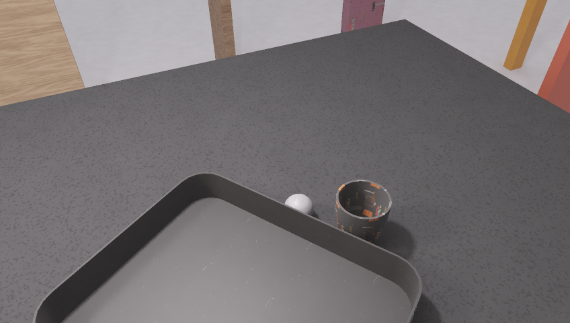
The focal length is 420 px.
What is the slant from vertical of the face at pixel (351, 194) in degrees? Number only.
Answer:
4
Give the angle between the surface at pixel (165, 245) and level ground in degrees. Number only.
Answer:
0
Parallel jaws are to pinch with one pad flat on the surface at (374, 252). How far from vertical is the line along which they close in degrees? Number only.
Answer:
90
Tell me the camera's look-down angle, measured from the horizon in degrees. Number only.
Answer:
41
